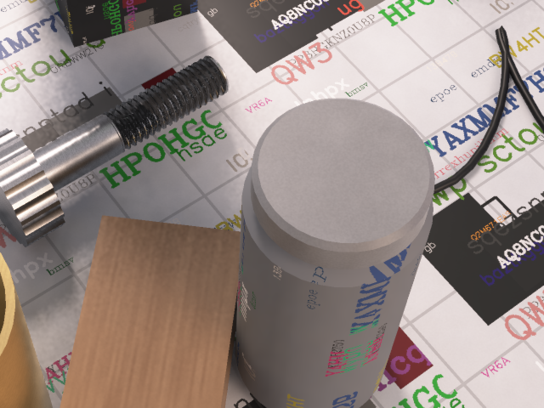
How much farther away does point [104, 284] sit than point [389, 192] (millimeters)?

96 mm

i need the depth for the bolt located at [93, 147]
Measure in millimeters.

490 mm

What's the distance to the jar located at [329, 252] from the camera position (millimeters)?

342 mm

